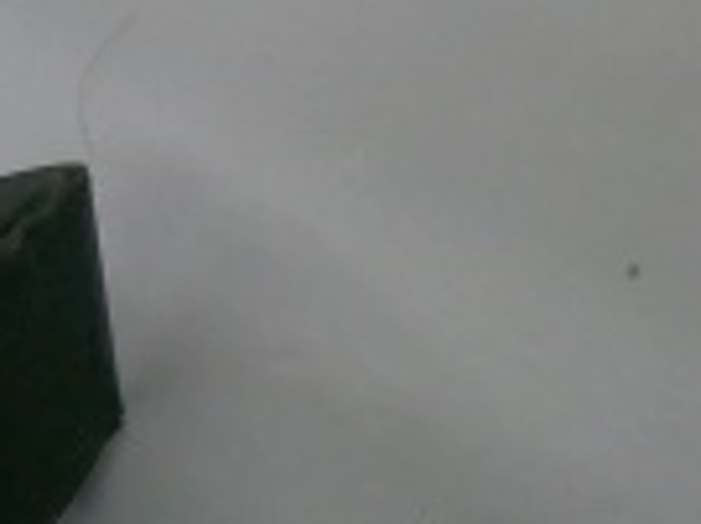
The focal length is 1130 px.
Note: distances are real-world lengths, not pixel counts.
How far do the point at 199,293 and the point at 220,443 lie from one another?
1.4 cm

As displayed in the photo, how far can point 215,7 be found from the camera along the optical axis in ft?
0.385

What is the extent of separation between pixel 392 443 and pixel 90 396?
25 millimetres

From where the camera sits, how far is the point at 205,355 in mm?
105

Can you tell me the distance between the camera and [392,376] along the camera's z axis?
0.333 feet

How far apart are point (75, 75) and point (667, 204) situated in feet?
0.196

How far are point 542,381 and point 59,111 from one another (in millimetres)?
54

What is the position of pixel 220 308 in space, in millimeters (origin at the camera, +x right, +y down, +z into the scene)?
(-11, 4, 106)

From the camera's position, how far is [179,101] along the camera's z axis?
114 millimetres

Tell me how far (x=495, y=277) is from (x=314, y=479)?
0.023 metres

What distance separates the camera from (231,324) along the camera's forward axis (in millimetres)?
106

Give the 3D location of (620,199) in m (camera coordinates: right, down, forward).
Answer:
(0.025, -0.006, 0.103)

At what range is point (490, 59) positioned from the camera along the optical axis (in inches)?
4.35

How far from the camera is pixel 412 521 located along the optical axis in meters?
0.097

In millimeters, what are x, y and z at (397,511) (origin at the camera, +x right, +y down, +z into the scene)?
(4, 20, 98)

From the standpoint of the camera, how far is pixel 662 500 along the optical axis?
0.094 metres

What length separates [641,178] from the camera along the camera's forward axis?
104 mm

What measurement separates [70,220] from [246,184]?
0.096 feet
